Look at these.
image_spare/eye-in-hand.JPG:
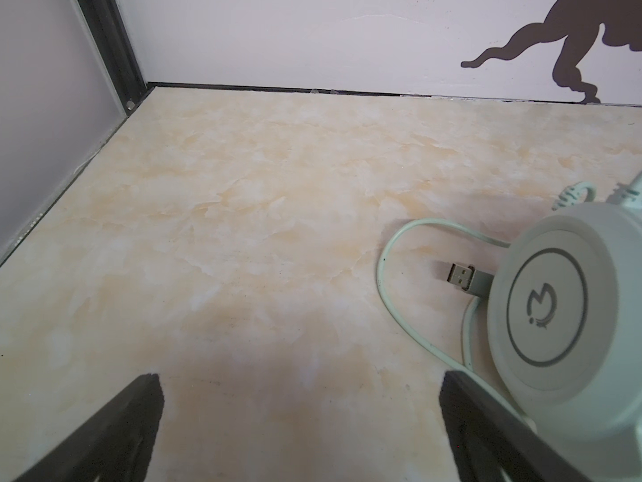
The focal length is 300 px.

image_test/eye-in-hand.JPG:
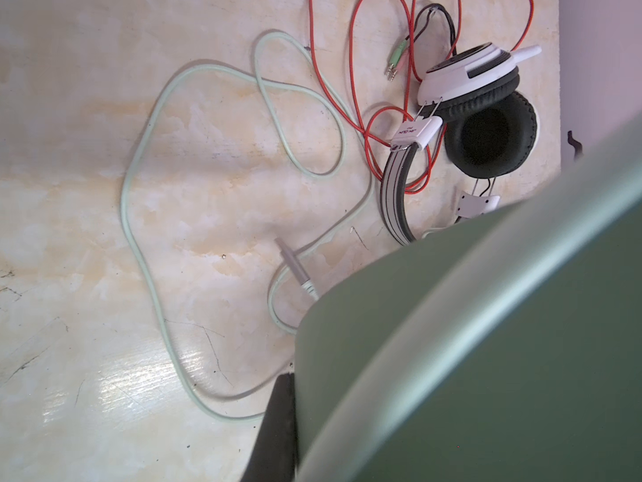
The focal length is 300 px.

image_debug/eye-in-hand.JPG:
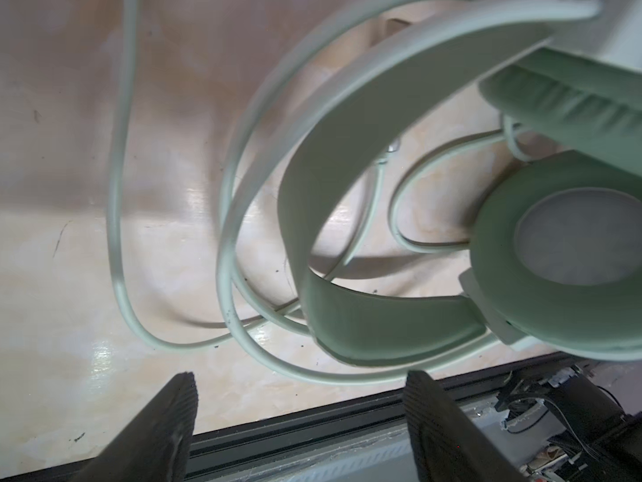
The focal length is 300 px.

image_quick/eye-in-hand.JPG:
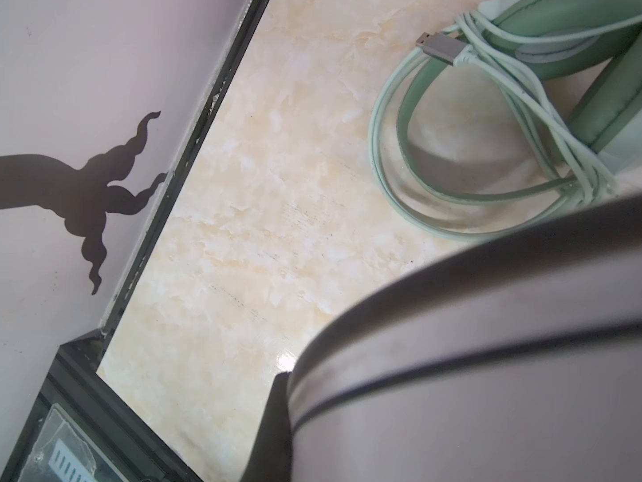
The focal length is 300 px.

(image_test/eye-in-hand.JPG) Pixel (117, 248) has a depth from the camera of 21 centimeters.
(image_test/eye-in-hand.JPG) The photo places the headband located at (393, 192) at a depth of 32 centimeters.
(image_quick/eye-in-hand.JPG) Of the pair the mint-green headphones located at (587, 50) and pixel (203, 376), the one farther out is pixel (203, 376).
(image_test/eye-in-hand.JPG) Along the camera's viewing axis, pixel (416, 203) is 39 centimeters out.
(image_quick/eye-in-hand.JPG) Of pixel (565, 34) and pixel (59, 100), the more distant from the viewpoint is pixel (59, 100).
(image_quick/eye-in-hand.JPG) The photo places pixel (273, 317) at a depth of 33 centimeters.
